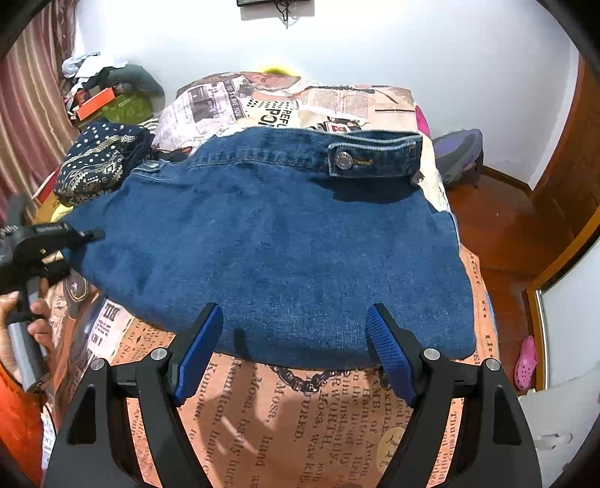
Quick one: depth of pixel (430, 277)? Approximately 15.2cm.
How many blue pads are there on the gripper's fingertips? There are two blue pads.
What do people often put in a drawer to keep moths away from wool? Cedar blocks or lavender sachets
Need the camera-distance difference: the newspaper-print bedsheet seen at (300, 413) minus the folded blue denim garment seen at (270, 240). Approximately -6.8cm.
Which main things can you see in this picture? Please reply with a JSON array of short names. ["folded denim garment", "newspaper-print bedding", "gripper jaws", "dark patterned cloth", "striped curtain", "purple and grey bag", "pink shoe", "wooden door", "hand with orange sleeve"]
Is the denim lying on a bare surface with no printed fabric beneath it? No, it isn't.
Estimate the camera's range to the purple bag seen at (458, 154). Approximately 93.6cm.
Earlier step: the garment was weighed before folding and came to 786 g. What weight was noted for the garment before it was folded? 786 g
